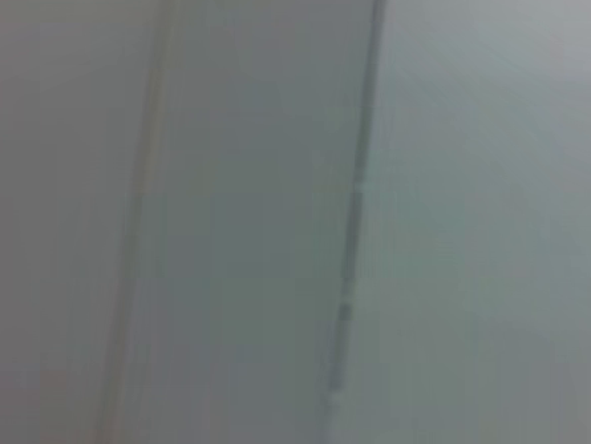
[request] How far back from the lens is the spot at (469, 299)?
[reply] 87 centimetres
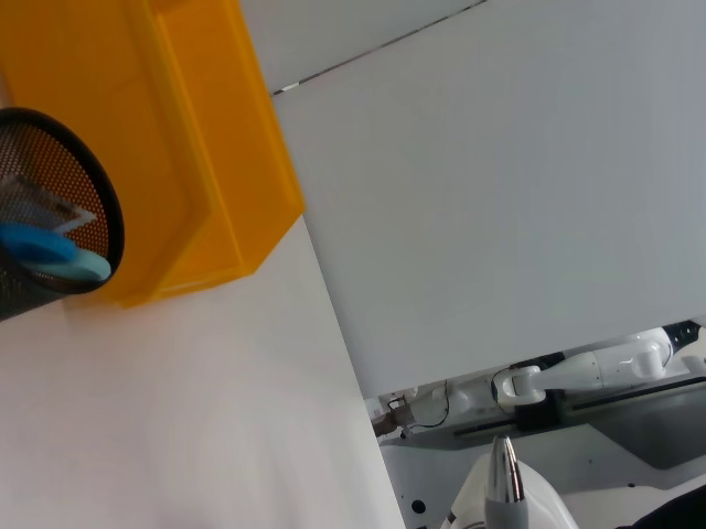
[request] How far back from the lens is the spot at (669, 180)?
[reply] 71 centimetres
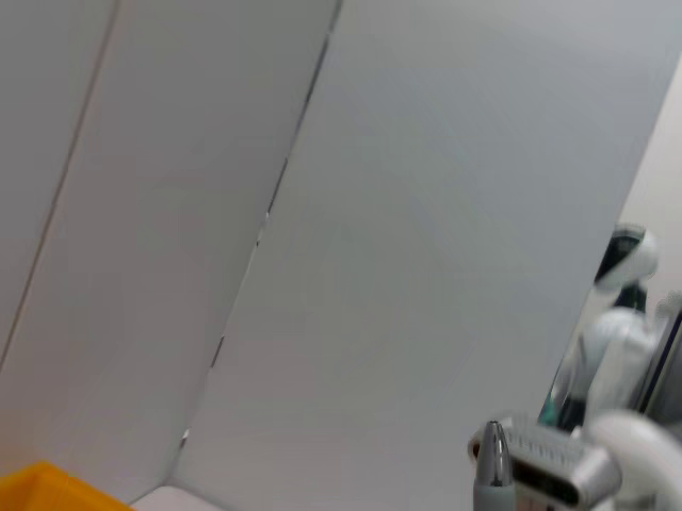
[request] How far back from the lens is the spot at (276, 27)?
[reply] 67 centimetres
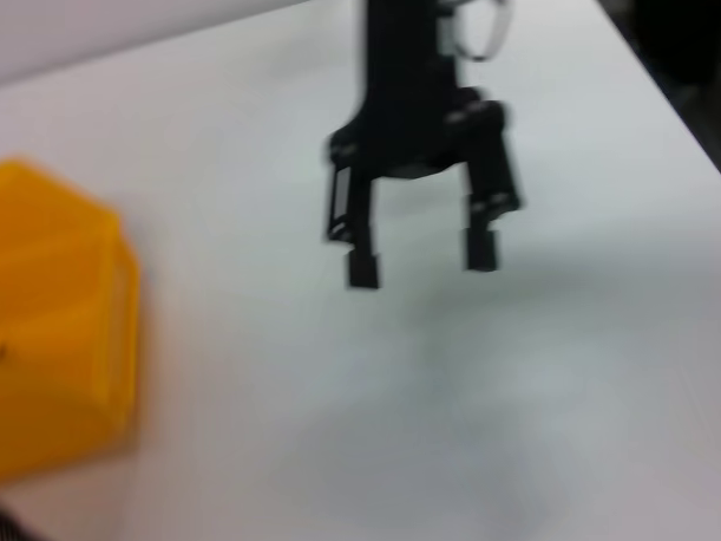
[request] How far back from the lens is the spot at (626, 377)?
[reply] 39 centimetres
